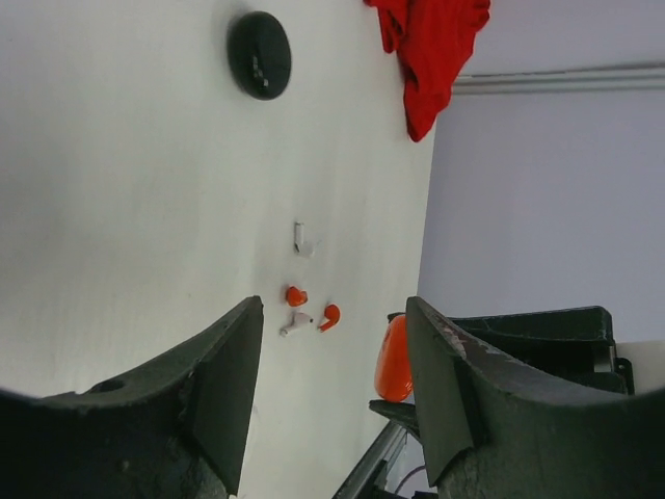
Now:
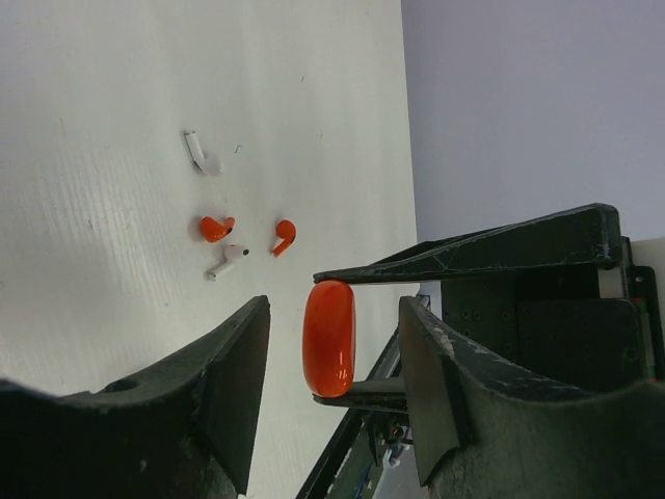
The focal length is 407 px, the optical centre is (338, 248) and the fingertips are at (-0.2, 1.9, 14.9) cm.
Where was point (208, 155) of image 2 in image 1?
[306, 242]
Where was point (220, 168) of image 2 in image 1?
[311, 254]
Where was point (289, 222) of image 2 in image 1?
[336, 307]
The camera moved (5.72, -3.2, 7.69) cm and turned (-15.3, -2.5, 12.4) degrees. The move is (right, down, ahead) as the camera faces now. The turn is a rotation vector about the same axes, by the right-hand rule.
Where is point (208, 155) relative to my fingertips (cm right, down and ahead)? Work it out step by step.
In image 1: (306, 242)
Lens distortion: small
Without the rotation = (306, 242) rotated by (15.3, 2.5, -12.4) degrees = (310, 137)
Parallax in x = 310 - 208 = 102 px
Pixels from centre = 310 - 338 = -28 px
Depth = (focal length * move right - pixels from centre * move ahead) / parallax = (407 * 5.72 - (-28) * 7.69) / 102 = (2328.04 - (-215.32)) / 102 = 2543.36 / 102 = 24.9 cm
Right of the camera = (x - centre x) * depth / focal length = (208 - 338) * 24.9 / 407 = -8.0 cm
Down from the camera = (y - centre y) * depth / focal length = (155 - 248) * 24.9 / 407 = -5.7 cm
From the fingertips = (right, down, depth) - fingertips = (-8.0, -5.7, 24.9) - (-0.2, 1.9, 14.9) = (-7.8, -7.6, 10.0) cm
Between the fingers? no
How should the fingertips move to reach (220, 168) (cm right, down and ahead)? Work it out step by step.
In image 1: (311, 254)
Lens distortion: small
Without the rotation = (311, 254) rotated by (15.3, 2.5, -12.4) degrees = (318, 148)
Parallax in x = 318 - 220 = 98 px
Pixels from centre = 318 - 338 = -20 px
Depth = (focal length * move right - pixels from centre * move ahead) / parallax = (407 * 5.72 - (-20) * 7.69) / 98 = (2328.04 - (-153.8)) / 98 = 2481.84 / 98 = 25.3 cm
Right of the camera = (x - centre x) * depth / focal length = (220 - 338) * 25.3 / 407 = -7.3 cm
Down from the camera = (y - centre y) * depth / focal length = (168 - 248) * 25.3 / 407 = -5.0 cm
From the fingertips = (right, down, depth) - fingertips = (-7.3, -5.0, 25.3) - (-0.2, 1.9, 14.9) = (-7.1, -6.9, 10.4) cm
Between the fingers? no
